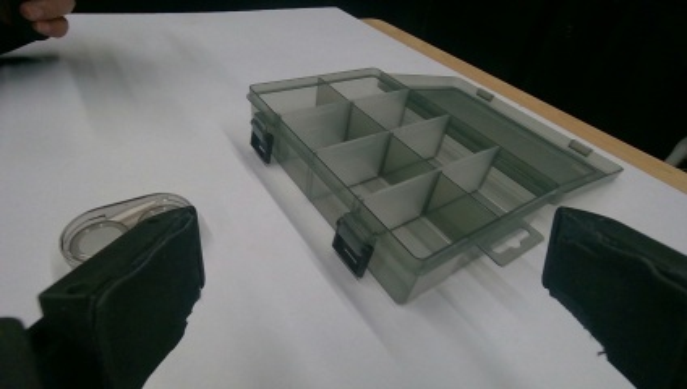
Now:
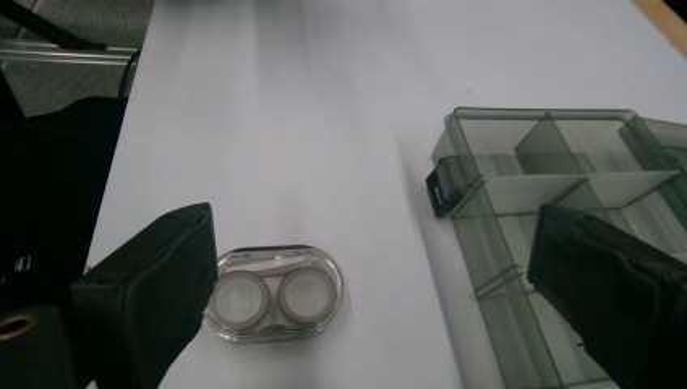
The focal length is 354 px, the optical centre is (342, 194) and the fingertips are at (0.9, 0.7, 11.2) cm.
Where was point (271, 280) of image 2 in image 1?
[129, 221]
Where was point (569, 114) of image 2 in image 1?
[335, 77]
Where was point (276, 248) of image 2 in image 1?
[126, 201]
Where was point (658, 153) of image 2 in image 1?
[409, 93]
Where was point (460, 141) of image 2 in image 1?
[263, 106]
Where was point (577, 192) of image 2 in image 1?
[356, 116]
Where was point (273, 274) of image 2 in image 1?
[130, 217]
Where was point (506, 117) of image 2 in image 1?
[292, 87]
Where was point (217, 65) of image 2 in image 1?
[44, 115]
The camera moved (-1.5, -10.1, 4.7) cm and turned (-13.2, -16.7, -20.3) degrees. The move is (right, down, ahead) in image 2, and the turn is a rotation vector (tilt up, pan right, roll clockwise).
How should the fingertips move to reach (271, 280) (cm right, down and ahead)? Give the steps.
In image 1: (129, 221)
Lens distortion: small
Corrected for the turn = (129, 221) rotated by (13.2, 16.7, 20.3) degrees = (263, 89)
Parallax in y = 89 − 280 = -191 px
Pixels from centre = 89 − 194 = -105 px
Depth = (focal length × move down − pixels from centre × move ahead) / parallax = (354 × (-10.1) − (-105) × 4.7) / (-191) = (-3575.4 − (-493.5)) / (-191) = -3081.9 / (-191) = 16.1 cm
Right of the camera = (x − centre x) × depth / focal length = (271 − 342) × 16.1 / 354 = -3.2 cm
Down from the camera = (y − centre y) × depth / focal length = (280 − 194) × 16.1 / 354 = 3.9 cm
Offset = (right, down, depth) − fingertips = (-3.2, 3.9, 16.1) − (0.9, 0.7, 11.2) = (-4.1, 3.2, 4.9) cm
If I closed now, would that point be between the fingertips? no
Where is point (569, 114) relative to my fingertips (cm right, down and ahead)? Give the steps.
In image 1: (335, 77)
Lens distortion: small
Corrected for the turn = (335, 77) rotated by (13.2, 16.7, 20.3) degrees = (510, -6)
Parallax in y = -6 − 114 = -120 px
Pixels from centre = -6 − 194 = -200 px
Depth = (focal length × move down − pixels from centre × move ahead) / parallax = (354 × (-10.1) − (-200) × 4.7) / (-120) = (-3575.4 − (-940)) / (-120) = -2635.4 / (-120) = 22.0 cm
Right of the camera ≈ 14.3 cm
Down from the camera ≈ -5.0 cm
Offset = (right, down, depth) − fingertips = (14.3, -5.0, 22.0) − (0.9, 0.7, 11.2) = (13.4, -5.7, 10.8) cm
If I closed now, would that point be between the fingertips? no
